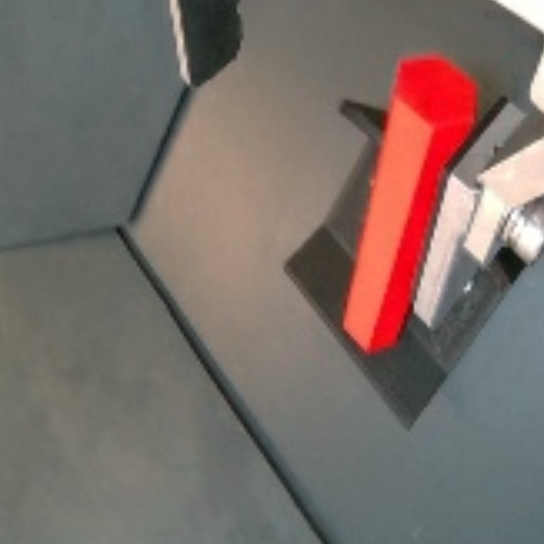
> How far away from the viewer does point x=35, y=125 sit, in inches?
17.7 inches
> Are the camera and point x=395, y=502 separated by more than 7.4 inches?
Yes
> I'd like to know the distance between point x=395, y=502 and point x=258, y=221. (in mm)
193 millimetres
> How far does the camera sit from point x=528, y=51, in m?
0.309 metres
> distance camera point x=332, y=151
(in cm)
38.4 centimetres
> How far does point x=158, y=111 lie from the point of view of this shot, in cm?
45.1 centimetres
